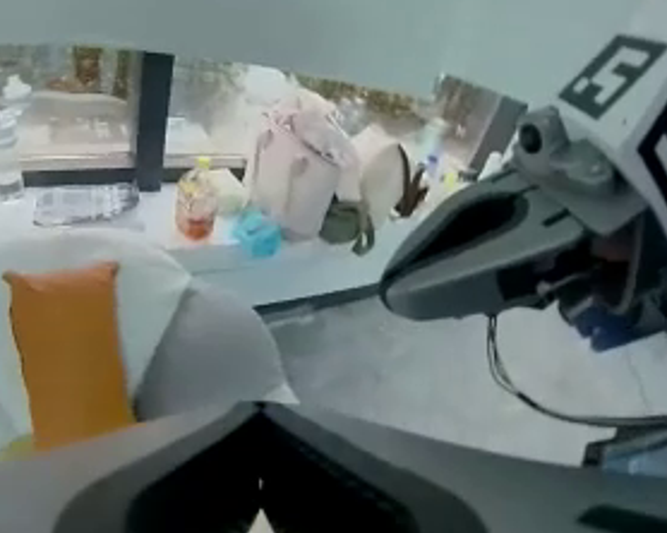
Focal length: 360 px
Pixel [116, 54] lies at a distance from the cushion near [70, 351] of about 82.4 centimetres.
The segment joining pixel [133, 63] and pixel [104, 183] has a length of 33.1 centimetres.
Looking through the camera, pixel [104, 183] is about 82.5 centimetres away.
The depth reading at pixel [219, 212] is 92.0 centimetres.
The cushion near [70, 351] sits 48.2 centimetres from the camera.
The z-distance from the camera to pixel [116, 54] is 78.7 centimetres.
